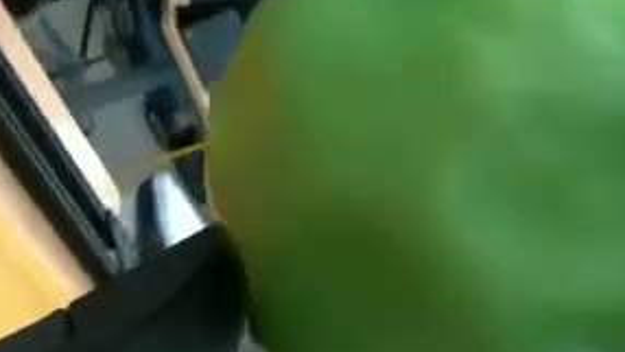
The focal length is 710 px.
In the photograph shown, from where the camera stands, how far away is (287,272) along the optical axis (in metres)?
0.087

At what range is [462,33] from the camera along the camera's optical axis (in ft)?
0.260

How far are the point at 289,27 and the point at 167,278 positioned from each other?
1.32 inches

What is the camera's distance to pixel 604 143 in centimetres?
7.5

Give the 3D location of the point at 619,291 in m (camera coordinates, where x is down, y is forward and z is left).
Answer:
(0.013, 0.078, -0.035)

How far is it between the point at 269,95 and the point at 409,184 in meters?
0.021

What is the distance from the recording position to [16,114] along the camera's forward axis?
56.9 cm

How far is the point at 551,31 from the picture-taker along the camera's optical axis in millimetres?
77

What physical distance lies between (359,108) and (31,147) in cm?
54.3

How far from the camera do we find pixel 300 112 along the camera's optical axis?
0.276 feet

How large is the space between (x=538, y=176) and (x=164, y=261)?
0.048m

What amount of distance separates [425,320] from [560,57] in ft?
0.110

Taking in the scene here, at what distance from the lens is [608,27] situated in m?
0.076

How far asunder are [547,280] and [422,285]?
0.014 m

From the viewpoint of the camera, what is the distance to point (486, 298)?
0.254ft

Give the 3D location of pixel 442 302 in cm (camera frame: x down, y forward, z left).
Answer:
(1.4, 7.9, -1.5)

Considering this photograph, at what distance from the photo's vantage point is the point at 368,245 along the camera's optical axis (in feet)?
0.265

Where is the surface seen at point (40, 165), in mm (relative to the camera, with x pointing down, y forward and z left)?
(-10, 578, 208)
